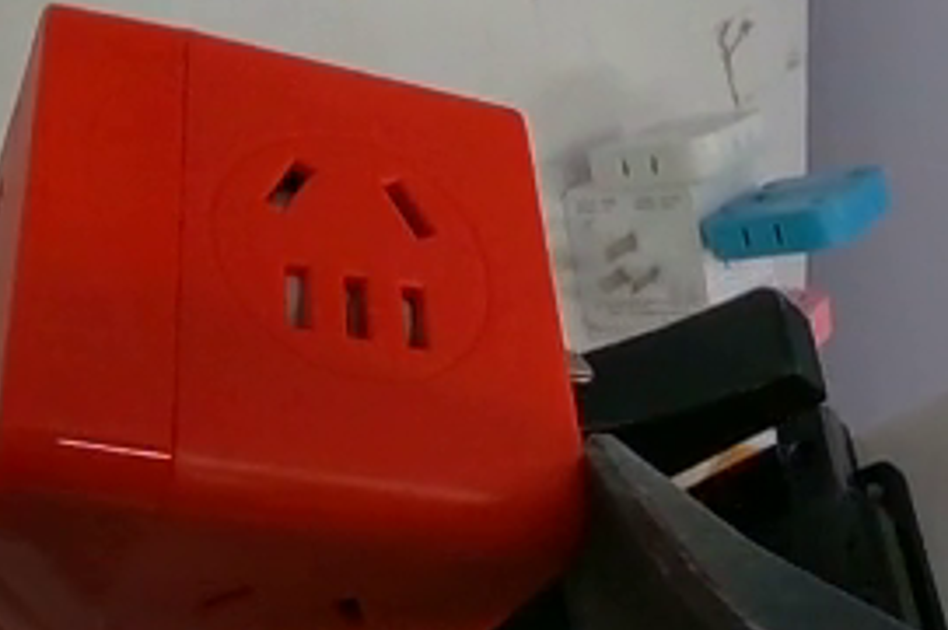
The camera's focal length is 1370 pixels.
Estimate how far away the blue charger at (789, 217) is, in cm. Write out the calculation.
Real span ≈ 6.9 cm
Opposite edges: (700, 232), (887, 201)
Span in the image = √((887 − 700)² + (232 − 201)²) = 190 px
Distance from the camera = focal length × real span / span in the image = 1370 × 6.9 / 190 = 49.8 cm
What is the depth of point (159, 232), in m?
0.13
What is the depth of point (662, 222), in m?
0.54
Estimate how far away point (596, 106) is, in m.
0.59
